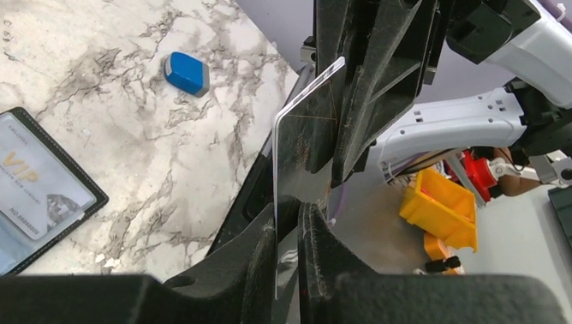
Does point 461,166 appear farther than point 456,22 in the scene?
Yes

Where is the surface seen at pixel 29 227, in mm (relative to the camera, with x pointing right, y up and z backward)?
(-186, -48, -277)

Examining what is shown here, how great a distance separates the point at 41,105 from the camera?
331 millimetres

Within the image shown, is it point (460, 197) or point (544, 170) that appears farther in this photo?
point (460, 197)

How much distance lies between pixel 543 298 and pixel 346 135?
0.403 ft

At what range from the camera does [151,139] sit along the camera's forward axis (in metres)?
0.402

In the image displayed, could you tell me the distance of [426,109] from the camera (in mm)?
449

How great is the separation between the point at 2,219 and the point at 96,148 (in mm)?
101

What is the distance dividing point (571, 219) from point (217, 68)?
8.379ft

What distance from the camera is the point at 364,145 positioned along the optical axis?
0.569 feet

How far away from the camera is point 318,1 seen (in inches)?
6.49

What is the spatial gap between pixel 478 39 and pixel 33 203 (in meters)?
0.355

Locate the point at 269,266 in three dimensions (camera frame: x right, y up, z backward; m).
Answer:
(-0.004, -0.029, -0.103)

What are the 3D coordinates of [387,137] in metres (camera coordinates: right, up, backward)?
(0.121, 0.029, -0.434)

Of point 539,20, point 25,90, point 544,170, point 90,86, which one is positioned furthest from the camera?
point 544,170

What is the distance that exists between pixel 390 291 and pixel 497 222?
116.55 inches

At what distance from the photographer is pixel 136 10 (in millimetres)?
465

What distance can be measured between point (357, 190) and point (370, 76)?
55.3 cm

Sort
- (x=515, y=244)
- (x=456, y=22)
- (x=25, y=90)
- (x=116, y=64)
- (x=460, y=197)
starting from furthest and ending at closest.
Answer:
(x=515, y=244) → (x=460, y=197) → (x=116, y=64) → (x=25, y=90) → (x=456, y=22)

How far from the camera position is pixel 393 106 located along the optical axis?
194 mm

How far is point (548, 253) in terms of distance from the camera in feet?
7.186

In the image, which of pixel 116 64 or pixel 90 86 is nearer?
pixel 90 86

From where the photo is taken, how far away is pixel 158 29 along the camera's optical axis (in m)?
0.480
